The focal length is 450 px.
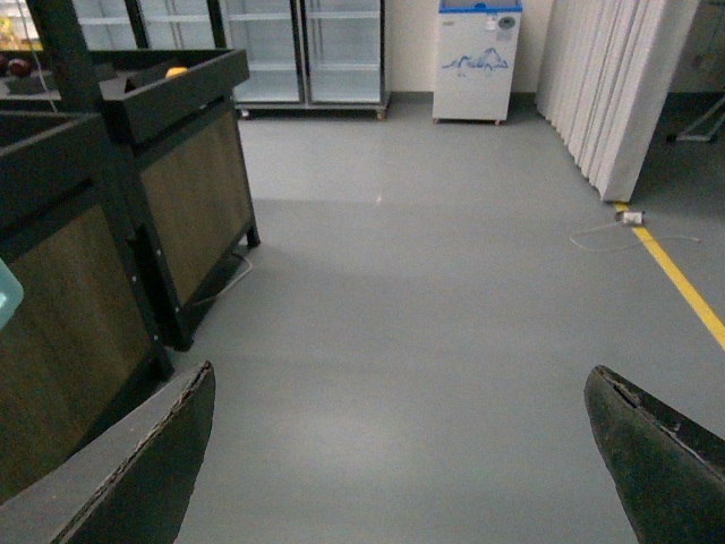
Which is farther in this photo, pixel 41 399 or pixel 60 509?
pixel 41 399

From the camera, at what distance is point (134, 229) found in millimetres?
1106

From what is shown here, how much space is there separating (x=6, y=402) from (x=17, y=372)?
54 mm

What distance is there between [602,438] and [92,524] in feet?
0.305

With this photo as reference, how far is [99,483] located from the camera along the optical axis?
0.208ft

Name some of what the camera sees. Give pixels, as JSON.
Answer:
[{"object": "white chest freezer", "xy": [478, 58]}, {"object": "small yellow-orange fruit", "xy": [177, 71]}]

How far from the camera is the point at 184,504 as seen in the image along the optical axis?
86 mm

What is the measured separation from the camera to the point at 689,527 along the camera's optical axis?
73 millimetres

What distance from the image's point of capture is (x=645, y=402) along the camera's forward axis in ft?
0.274

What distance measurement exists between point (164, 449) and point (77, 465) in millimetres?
13

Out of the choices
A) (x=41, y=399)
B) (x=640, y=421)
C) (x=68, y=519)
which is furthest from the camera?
(x=41, y=399)

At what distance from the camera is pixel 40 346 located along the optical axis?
2.785ft

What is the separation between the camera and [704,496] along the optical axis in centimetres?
7.0

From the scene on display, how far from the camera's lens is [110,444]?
0.233ft

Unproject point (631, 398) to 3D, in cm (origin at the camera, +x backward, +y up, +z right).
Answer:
(-8.5, -2.3, 5.1)

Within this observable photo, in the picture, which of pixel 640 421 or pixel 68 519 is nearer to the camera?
pixel 68 519

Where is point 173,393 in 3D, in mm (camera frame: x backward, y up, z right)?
(-84, -22, -35)
